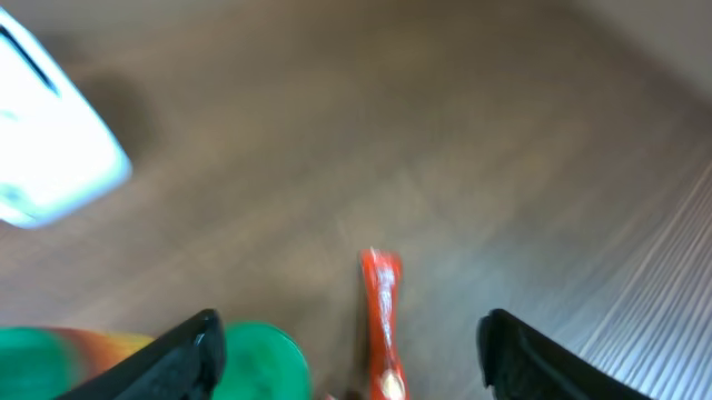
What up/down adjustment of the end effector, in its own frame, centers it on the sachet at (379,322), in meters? Down 0.132 meters.
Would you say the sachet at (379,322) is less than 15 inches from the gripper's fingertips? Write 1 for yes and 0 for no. 1
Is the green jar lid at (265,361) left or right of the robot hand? Left.
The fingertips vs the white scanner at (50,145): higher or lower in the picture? Lower.
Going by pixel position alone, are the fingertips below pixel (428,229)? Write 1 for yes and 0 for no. 1.
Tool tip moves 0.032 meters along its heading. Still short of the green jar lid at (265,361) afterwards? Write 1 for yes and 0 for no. 1
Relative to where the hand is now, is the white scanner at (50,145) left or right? Left.
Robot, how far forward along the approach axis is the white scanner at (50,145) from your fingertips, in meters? 0.163 meters.
